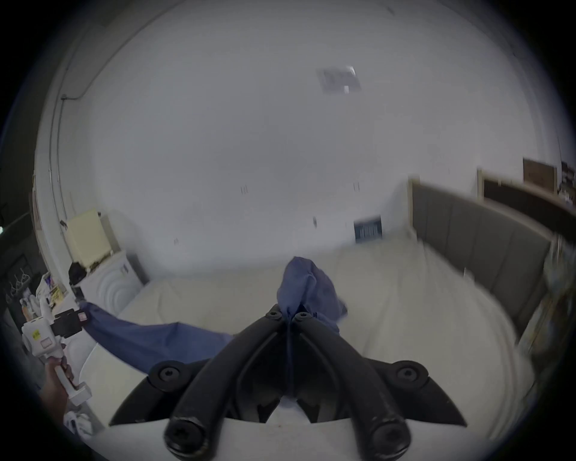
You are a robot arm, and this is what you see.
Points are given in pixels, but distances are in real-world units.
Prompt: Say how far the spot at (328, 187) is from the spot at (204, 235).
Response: 81.9cm.

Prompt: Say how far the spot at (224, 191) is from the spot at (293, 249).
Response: 52.7cm.

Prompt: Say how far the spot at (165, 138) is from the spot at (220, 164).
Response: 46.7cm.

